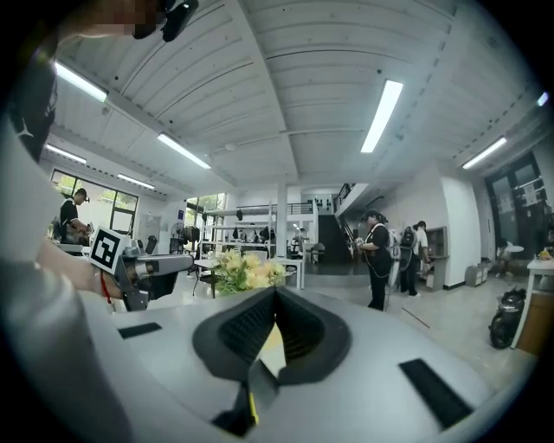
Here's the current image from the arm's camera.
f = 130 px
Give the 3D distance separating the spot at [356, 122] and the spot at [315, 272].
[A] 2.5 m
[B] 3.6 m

B

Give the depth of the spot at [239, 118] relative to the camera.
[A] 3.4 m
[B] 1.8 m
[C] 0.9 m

B

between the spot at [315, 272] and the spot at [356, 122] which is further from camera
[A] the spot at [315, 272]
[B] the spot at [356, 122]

A

